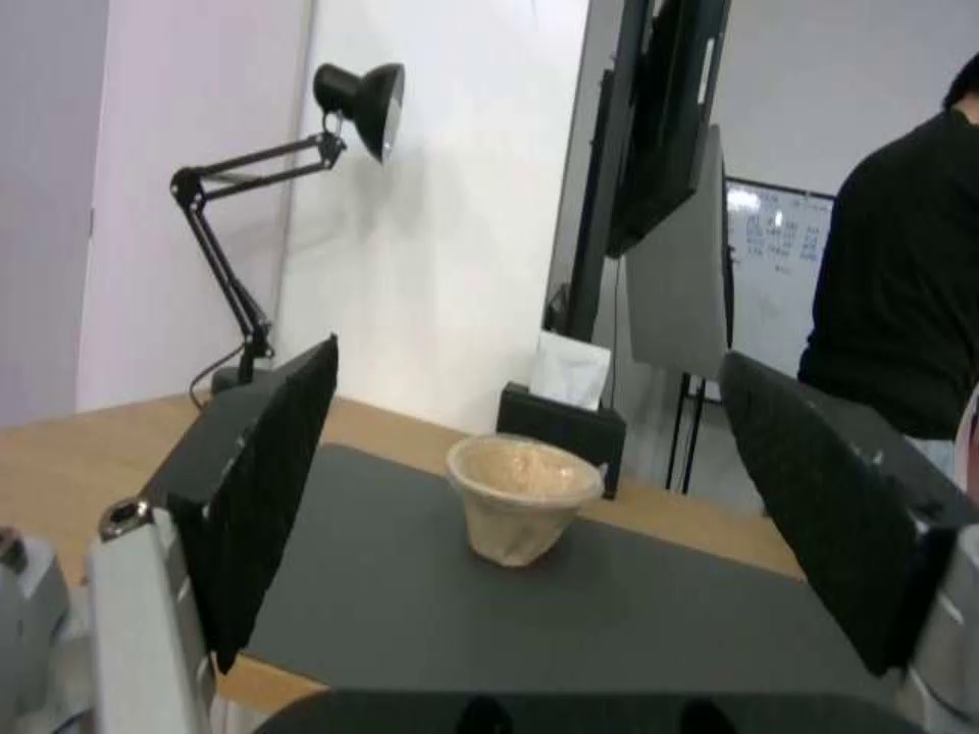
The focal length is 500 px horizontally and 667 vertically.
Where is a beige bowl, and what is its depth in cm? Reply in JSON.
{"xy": [511, 511], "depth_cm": 43.9}
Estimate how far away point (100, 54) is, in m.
0.959
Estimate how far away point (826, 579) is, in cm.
9.5
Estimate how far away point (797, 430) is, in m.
0.101
